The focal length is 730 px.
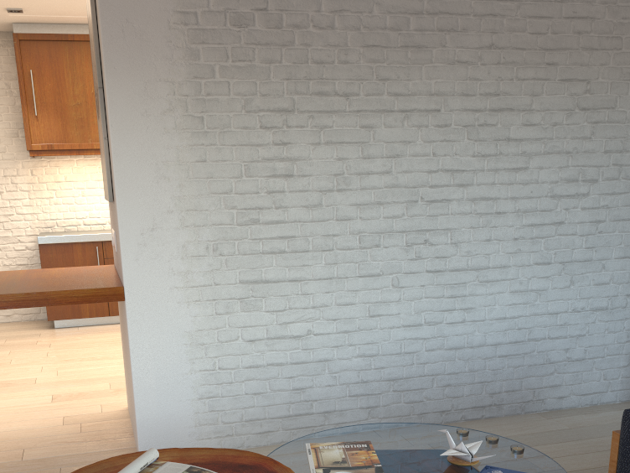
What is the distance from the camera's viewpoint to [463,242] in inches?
161

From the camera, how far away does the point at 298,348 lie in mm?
3850

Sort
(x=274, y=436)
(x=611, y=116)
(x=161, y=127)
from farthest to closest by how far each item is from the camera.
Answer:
1. (x=611, y=116)
2. (x=274, y=436)
3. (x=161, y=127)

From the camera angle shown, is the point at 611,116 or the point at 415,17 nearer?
the point at 415,17

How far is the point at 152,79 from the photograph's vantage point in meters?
3.54

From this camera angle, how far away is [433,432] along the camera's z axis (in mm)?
2847

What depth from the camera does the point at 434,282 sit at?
160 inches

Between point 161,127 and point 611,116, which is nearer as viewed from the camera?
point 161,127

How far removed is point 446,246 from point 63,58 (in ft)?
15.5

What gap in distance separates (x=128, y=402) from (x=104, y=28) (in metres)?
2.11

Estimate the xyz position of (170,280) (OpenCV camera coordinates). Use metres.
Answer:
(-0.71, 0.21, 3.62)

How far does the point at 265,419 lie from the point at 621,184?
7.91 ft

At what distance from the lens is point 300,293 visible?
12.6 ft

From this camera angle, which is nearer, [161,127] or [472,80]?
[161,127]

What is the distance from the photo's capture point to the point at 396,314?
13.1 feet

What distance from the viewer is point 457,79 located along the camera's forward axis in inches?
158

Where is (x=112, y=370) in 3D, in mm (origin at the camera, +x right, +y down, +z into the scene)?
(-1568, 1016, 5525)

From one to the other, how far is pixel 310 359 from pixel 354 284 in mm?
460

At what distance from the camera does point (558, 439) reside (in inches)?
153

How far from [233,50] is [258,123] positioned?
339mm

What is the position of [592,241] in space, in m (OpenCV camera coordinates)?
(1.59, 0.04, 4.34)

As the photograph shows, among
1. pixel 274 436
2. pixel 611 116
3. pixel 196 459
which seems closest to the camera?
pixel 196 459

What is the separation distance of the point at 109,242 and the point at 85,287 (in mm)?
3819
